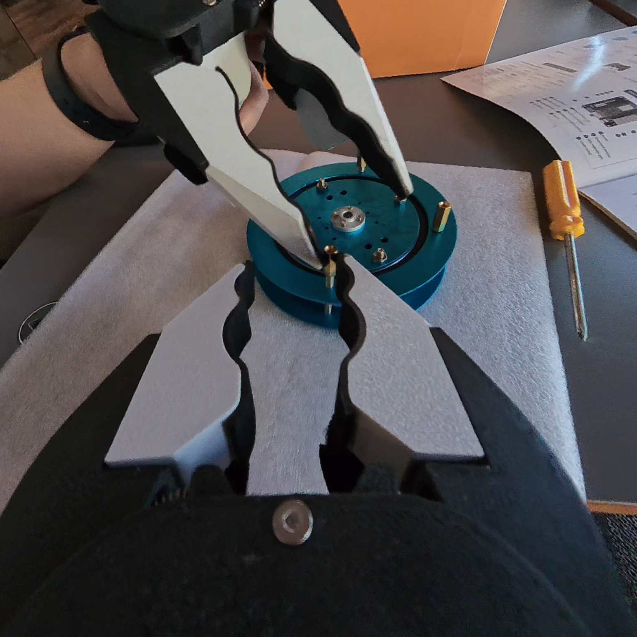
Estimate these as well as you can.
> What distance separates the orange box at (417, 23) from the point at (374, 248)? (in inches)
approximately 11.4 inches
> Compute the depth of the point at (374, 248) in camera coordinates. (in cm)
approximately 18.0 centimeters
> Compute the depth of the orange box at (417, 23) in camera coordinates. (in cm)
approximately 30.7 centimeters
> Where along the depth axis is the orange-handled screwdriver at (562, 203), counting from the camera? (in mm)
approximately 212 millimeters
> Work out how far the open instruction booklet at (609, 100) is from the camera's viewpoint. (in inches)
approximately 10.4 inches
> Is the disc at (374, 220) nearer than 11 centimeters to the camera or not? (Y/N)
N
